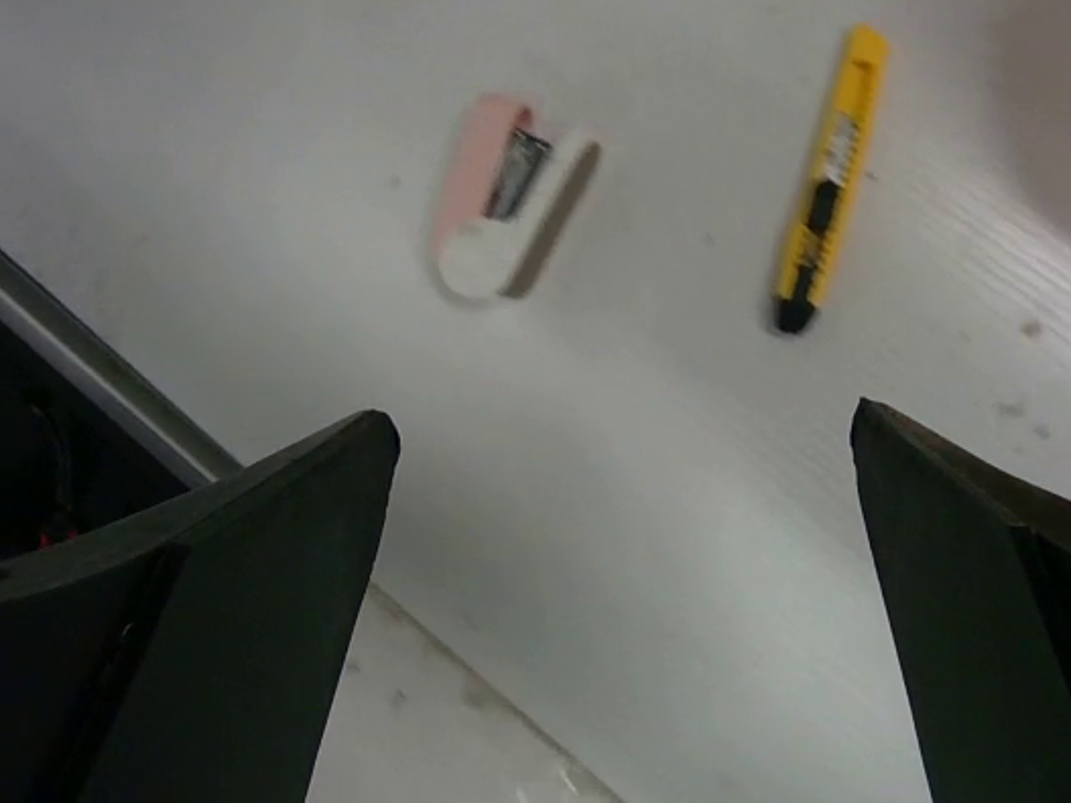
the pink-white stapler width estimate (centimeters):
4
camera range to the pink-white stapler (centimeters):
25
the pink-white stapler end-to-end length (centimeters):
6
